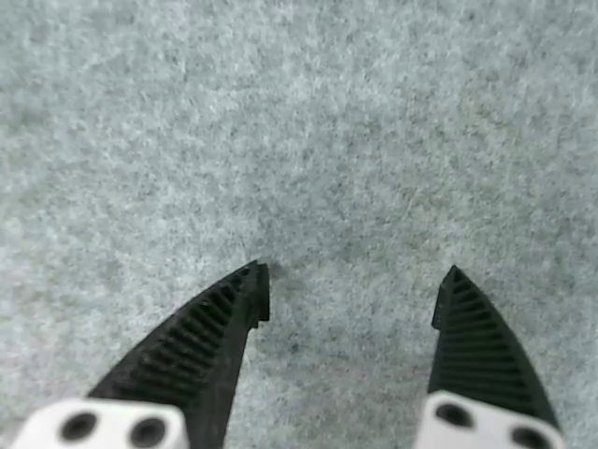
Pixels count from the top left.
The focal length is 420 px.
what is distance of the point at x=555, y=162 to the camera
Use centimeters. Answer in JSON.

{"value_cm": 12.4}

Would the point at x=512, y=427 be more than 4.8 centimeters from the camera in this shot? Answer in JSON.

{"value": true}

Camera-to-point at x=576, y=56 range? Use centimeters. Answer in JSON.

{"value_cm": 11.7}

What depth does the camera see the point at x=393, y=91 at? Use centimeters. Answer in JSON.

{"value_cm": 11.5}

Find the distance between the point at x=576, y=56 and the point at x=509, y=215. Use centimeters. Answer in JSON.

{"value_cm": 4.7}

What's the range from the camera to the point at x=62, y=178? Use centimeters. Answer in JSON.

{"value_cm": 11.3}

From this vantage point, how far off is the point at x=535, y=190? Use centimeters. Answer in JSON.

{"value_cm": 12.6}

